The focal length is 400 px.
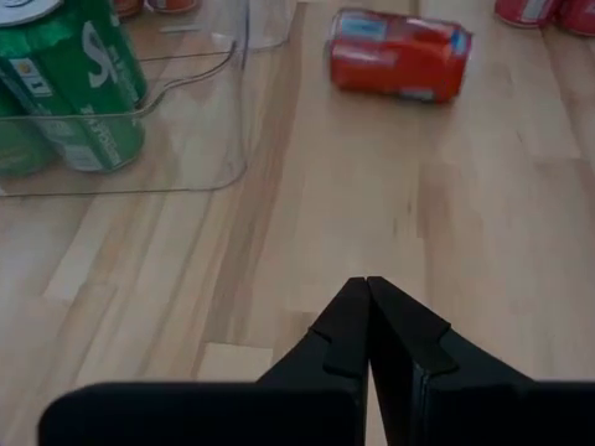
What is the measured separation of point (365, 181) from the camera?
1.044 feet

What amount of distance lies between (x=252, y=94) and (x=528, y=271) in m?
0.284

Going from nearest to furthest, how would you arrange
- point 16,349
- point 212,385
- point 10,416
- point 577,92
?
point 212,385 < point 10,416 < point 16,349 < point 577,92

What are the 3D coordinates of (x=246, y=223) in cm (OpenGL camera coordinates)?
(-3.8, -0.1, -30.1)

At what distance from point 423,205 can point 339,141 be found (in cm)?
9.4

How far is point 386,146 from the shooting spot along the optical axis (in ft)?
1.111

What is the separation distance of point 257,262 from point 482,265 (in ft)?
0.512

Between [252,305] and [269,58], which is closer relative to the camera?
[252,305]

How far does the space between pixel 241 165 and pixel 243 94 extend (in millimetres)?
93

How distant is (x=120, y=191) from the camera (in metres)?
0.328

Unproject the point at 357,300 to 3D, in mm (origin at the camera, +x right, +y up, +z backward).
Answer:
(13, -17, -88)

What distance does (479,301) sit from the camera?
0.829ft

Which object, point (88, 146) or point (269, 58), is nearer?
point (88, 146)

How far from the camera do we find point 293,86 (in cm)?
39.3

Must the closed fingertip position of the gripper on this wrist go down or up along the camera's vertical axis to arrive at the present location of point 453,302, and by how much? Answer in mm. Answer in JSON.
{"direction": "down", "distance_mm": 32}

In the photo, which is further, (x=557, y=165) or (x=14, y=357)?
(x=557, y=165)

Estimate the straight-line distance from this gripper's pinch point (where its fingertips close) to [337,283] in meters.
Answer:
0.161

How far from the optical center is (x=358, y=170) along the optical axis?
325 millimetres

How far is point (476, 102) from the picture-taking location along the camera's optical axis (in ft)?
1.197

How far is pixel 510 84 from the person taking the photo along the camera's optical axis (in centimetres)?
37.6

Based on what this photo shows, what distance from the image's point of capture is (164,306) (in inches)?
10.52

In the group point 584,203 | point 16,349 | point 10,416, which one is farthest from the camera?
point 584,203

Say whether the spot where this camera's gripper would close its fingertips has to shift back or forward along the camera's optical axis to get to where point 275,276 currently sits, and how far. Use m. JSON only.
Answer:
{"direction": "forward", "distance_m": 0.166}

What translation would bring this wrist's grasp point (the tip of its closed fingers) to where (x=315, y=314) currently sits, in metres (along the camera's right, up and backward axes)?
(-0.006, -0.038, -0.149)

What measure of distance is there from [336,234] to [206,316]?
10.5 cm

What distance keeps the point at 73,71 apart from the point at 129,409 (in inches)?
11.29

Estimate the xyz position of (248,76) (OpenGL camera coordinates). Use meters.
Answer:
(-0.048, 0.147, -0.407)
